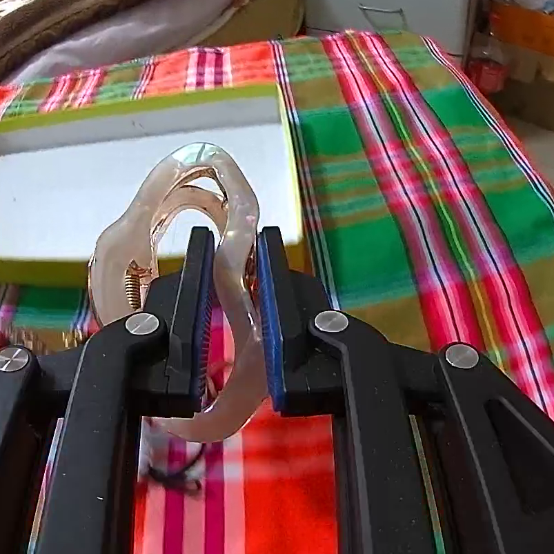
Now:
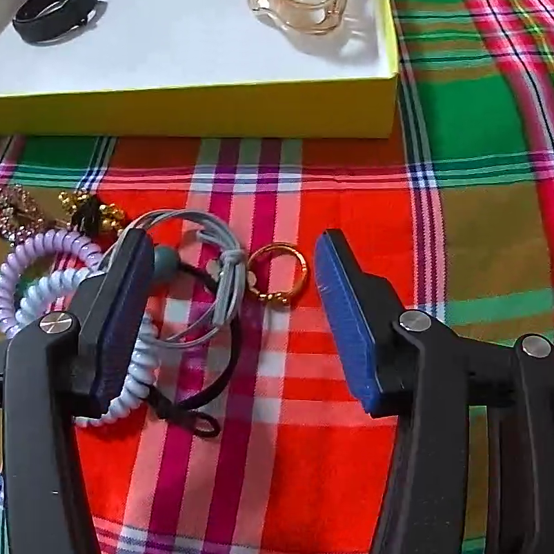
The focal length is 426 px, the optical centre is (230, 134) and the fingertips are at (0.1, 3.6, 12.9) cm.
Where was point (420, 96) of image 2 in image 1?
[327, 240]
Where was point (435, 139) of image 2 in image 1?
[338, 272]
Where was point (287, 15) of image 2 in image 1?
[218, 187]
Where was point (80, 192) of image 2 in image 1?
[76, 331]
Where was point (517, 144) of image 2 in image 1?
[403, 266]
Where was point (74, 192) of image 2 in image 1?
[72, 331]
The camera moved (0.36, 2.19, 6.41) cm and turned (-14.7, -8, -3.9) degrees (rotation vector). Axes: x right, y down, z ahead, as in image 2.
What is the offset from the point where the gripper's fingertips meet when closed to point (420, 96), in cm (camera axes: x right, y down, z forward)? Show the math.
In image 1: (327, 240)
Lens distortion: too large to triangulate
Depth by eye ≈ 17.3 cm
Right of the camera ≈ 8.3 cm
Down from the camera ≈ -1.7 cm
From the fingertips = (right, down, depth) - fingertips = (8.3, -1.7, 17.3) - (0.1, 3.6, 12.9) = (8.2, -5.3, 4.4) cm
Between the fingers? no
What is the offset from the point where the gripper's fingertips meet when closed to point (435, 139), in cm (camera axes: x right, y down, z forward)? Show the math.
In image 1: (338, 272)
Lens distortion: too large to triangulate
Depth by eye ≈ 15.7 cm
Right of the camera ≈ 8.2 cm
Down from the camera ≈ 0.2 cm
From the fingertips = (right, down, depth) - fingertips = (8.2, 0.2, 15.7) - (0.1, 3.6, 12.9) = (8.1, -3.4, 2.8) cm
Between the fingers? no
